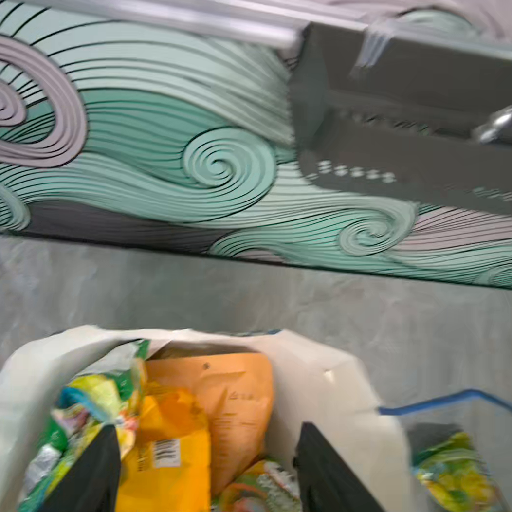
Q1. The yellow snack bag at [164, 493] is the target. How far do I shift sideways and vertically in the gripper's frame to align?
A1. 3.3 cm to the left and 19.6 cm down

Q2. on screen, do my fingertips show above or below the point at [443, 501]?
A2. Above

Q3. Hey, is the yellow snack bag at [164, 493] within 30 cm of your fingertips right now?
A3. Yes

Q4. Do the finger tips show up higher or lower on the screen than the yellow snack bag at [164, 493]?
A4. Higher

